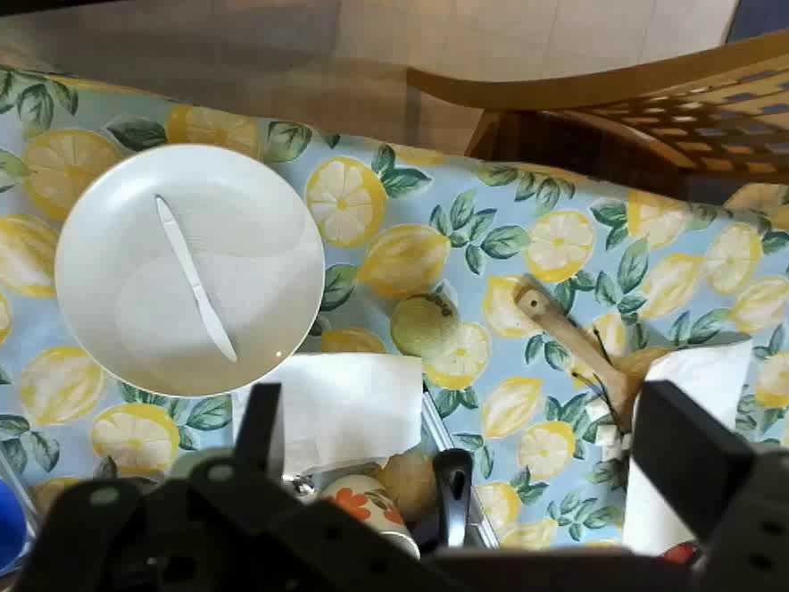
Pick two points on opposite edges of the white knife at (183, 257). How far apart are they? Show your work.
True span ≈ 15.8 cm
Edge pixels: (155, 195), (229, 360)
Span in the image = √((229 − 155)² + (360 − 195)²) = 181 px
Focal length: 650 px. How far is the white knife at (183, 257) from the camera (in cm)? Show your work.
Distance = focal length × true span / span in the image = 650 × 15.8 / 181 = 56.7 cm
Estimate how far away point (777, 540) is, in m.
0.089
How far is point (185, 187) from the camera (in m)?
0.532
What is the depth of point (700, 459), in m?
0.130
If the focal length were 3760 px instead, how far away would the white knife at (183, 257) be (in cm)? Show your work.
Distance = focal length × true span / span in the image = 3760 × 15.8 / 181 = 328.2 cm
